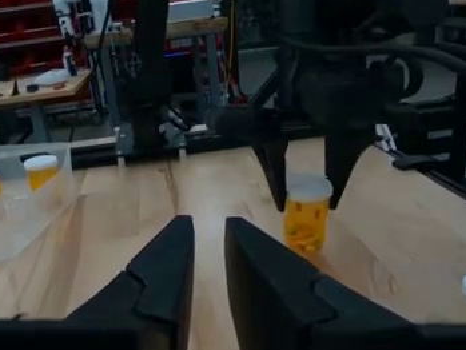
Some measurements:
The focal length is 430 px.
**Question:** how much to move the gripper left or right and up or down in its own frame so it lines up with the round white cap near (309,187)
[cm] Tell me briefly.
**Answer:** It's 11.2 cm to the right and 10.1 cm down.

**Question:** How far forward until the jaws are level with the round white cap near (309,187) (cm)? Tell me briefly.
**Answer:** 27.4 cm more.

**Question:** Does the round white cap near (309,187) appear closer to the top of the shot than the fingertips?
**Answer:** Yes.

